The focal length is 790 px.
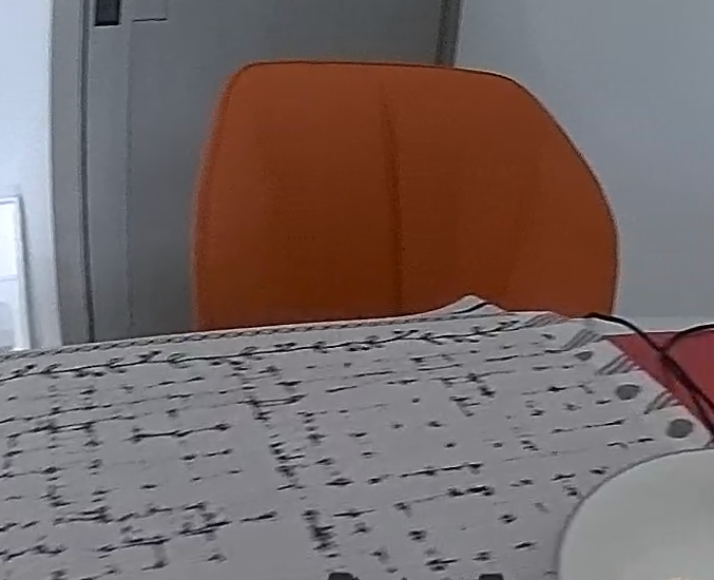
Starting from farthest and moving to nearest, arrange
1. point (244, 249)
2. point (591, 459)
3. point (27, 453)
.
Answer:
point (244, 249), point (591, 459), point (27, 453)

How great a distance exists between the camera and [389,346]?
19.87 inches

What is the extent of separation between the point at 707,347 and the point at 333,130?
0.409 meters

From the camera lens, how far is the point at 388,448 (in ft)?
1.262

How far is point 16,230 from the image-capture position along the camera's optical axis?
1.542m

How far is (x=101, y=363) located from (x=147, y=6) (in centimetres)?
125.0

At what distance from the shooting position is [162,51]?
1544 mm

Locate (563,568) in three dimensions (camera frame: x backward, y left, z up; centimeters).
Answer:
(-25.5, -7.2, -9.7)

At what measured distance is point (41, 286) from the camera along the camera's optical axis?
1.614 metres

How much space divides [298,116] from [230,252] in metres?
0.164

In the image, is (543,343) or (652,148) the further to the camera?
(652,148)

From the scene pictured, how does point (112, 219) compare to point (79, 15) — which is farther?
point (112, 219)

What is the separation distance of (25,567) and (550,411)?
0.291 metres

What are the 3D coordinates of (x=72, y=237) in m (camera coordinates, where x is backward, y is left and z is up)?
(-1.601, 0.606, 0.124)

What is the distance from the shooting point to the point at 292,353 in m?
0.486

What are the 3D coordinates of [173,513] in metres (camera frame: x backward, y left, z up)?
(-0.327, 0.081, -0.095)

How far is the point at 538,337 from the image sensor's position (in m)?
0.528

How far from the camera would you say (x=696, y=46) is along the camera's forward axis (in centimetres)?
105.9

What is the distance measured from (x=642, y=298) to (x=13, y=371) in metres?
1.017

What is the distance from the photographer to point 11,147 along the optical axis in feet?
4.928

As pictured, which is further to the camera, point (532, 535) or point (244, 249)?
point (244, 249)

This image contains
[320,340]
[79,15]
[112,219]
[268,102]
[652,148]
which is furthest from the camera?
[112,219]

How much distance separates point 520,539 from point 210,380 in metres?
0.205
